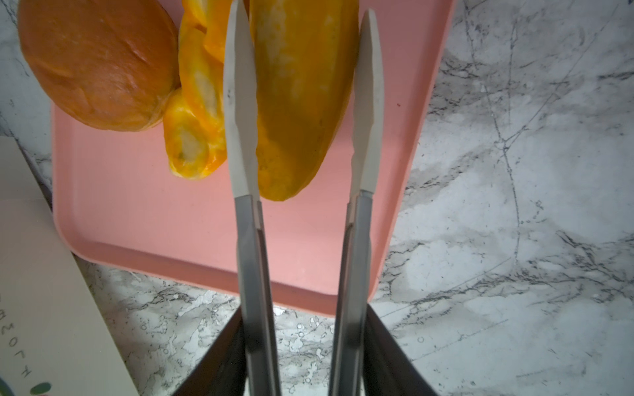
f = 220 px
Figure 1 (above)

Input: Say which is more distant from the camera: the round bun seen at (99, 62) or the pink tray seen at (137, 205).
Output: The pink tray
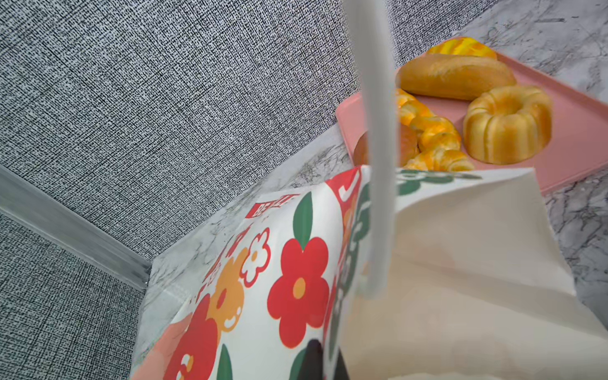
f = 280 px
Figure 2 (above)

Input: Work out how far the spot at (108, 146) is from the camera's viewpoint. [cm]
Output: About 52.2 cm
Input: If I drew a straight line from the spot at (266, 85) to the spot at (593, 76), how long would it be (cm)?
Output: About 48.5 cm
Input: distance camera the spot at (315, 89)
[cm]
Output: About 57.5 cm
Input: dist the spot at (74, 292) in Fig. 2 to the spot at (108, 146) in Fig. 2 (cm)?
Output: About 24.5 cm
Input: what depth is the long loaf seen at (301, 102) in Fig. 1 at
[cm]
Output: About 10.8 cm
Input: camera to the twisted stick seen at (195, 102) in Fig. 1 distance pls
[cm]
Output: About 14.4 cm
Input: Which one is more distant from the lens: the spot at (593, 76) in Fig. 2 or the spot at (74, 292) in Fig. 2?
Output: The spot at (74, 292) in Fig. 2
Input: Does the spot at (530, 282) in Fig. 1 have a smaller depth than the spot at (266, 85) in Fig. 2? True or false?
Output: True
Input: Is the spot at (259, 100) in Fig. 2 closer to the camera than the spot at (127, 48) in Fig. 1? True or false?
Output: False
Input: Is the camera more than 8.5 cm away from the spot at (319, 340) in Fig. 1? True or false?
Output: True
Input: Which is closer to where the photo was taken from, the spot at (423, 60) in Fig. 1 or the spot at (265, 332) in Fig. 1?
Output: The spot at (265, 332) in Fig. 1
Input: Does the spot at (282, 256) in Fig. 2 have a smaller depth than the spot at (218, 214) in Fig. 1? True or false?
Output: True
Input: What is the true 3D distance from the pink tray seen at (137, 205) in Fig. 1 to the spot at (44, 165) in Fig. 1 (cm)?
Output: About 8.8 cm
